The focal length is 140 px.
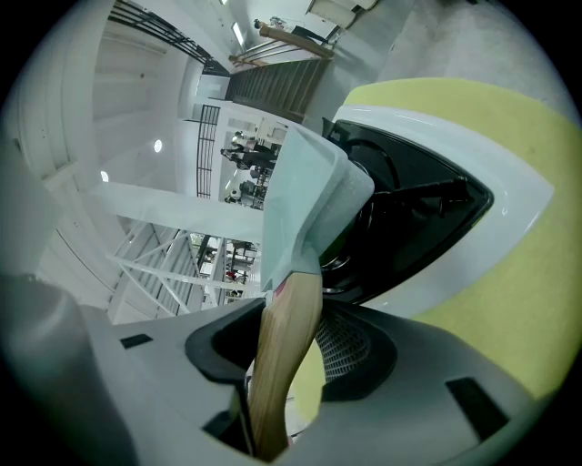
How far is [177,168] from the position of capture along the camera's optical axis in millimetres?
5177

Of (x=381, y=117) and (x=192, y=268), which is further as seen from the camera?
(x=192, y=268)

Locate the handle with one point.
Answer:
(282, 364)

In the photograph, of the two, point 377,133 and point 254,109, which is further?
point 254,109

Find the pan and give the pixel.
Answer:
(305, 210)

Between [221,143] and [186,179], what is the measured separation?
2.65 meters

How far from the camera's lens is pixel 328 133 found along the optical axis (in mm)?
168

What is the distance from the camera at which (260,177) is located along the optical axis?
5.20 metres

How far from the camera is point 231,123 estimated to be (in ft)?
14.69

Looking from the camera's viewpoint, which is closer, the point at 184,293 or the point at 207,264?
the point at 184,293

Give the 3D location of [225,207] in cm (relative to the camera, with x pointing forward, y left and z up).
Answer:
(115.0, 58.0, 19.4)

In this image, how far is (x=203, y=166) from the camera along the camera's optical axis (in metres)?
5.45

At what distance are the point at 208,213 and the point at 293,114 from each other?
2200 millimetres

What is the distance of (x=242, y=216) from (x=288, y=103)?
2.48m

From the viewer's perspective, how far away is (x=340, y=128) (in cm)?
15.2

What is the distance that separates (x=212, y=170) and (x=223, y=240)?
608.5cm

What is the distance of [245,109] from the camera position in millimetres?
1855

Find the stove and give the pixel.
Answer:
(427, 210)

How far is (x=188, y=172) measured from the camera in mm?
5468

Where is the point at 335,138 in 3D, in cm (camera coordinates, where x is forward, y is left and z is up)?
(16.2, -6.2, 12.4)
